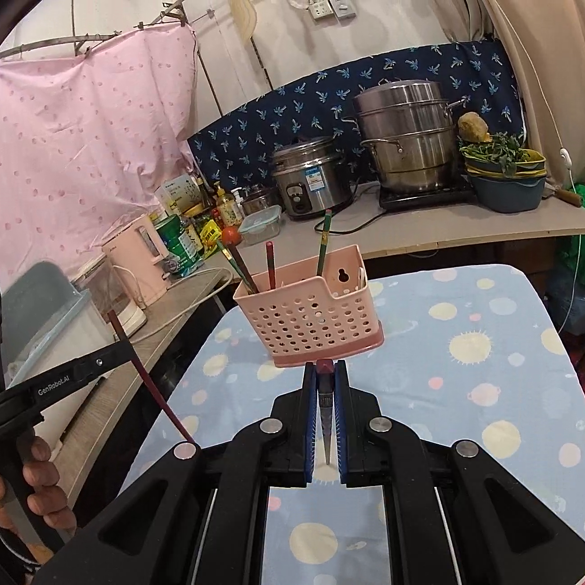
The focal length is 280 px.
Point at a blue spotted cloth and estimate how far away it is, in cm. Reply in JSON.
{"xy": [233, 151], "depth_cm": 108.0}
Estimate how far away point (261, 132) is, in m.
1.001
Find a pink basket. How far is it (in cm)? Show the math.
Location: (310, 317)
Endpoints: (254, 329), (371, 294)
Size in the image = sqrt((371 - 254)**2 + (329 - 294)**2) = 122 px
True size ~ 18.0 cm
Depth = focal length * true size / size in the image = 280 * 18.0 / 122 = 41.3 cm
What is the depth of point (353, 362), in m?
0.405
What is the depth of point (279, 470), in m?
0.064
